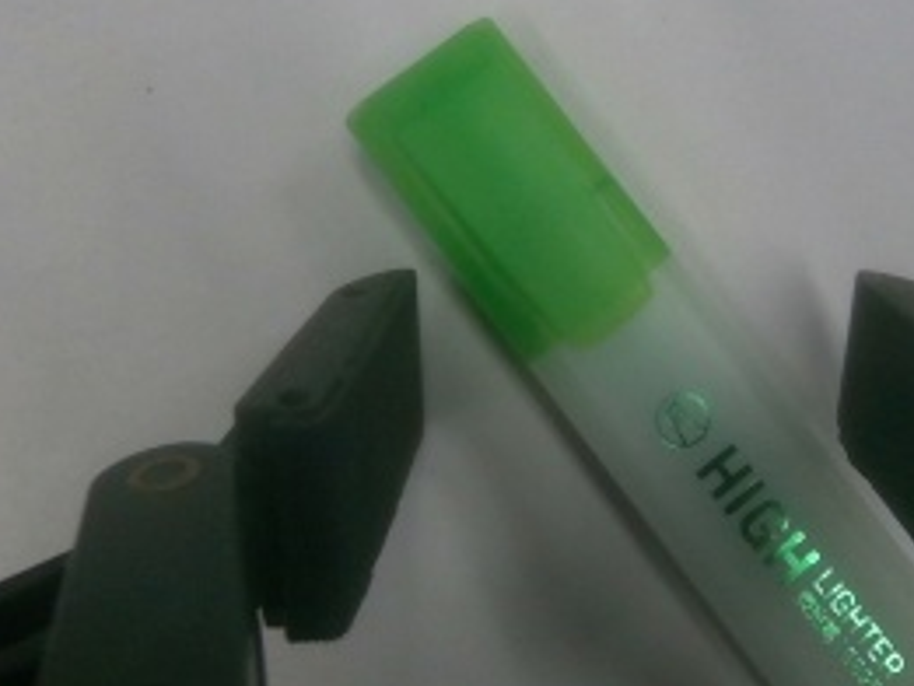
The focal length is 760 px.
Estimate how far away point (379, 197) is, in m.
0.108
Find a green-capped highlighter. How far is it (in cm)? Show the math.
Position in the image: (835, 614)
Edge pixels: (600, 455), (736, 350)
Apparent size = √((736 - 600)² + (455 - 350)²) = 172 px
Actual size ≈ 2.2 cm
Distance = focal length · actual size / apparent size = 760 · 2.2 / 172 = 9.7 cm
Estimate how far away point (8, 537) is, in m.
0.102
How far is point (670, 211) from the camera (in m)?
0.111
